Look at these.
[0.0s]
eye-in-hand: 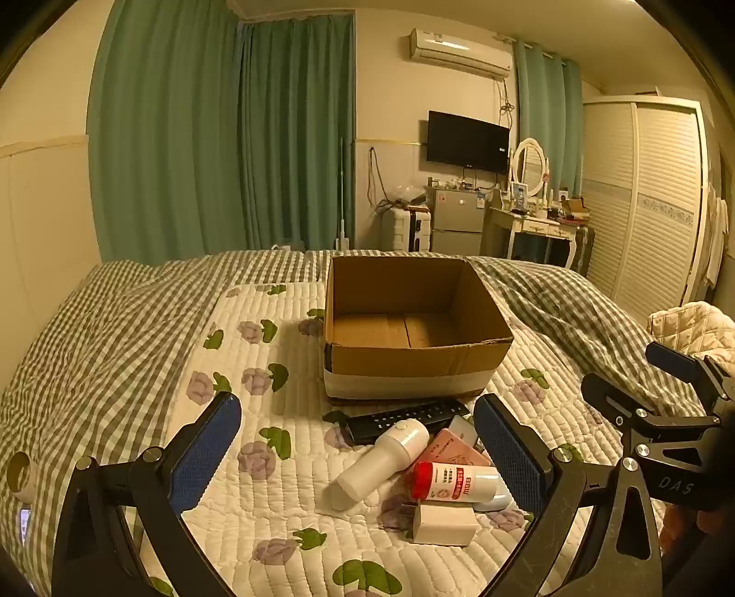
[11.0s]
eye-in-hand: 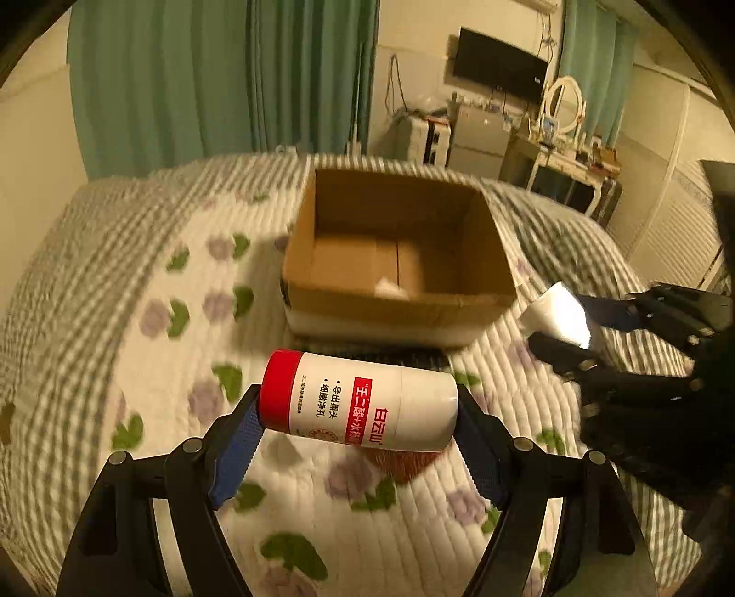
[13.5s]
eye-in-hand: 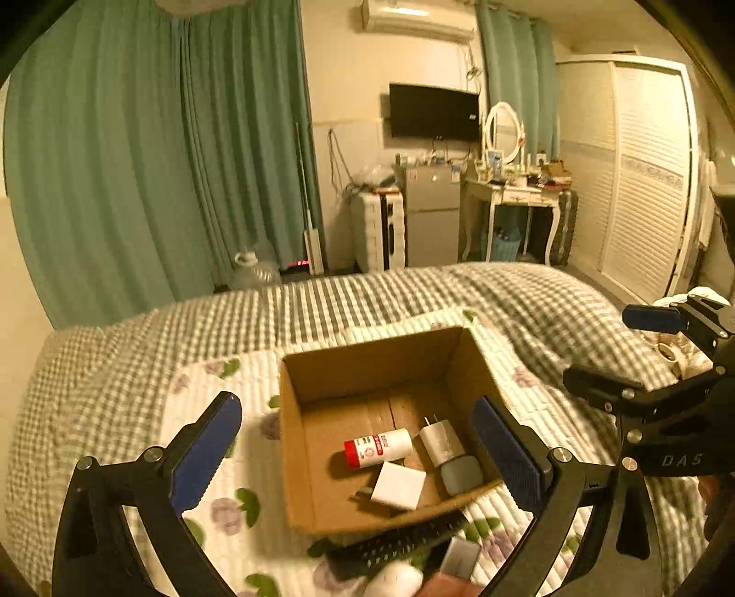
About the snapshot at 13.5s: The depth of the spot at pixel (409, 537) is 225 mm.
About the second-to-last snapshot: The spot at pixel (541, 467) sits 57 mm from the camera.
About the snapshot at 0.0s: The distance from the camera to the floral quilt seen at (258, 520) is 199 mm.
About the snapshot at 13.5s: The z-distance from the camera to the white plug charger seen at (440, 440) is 304 mm.
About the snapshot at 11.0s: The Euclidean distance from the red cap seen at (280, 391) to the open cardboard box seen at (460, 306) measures 181 mm.
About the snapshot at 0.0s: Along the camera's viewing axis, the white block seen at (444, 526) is 173 mm out.
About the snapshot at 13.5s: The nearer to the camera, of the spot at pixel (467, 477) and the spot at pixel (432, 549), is the spot at pixel (432, 549).
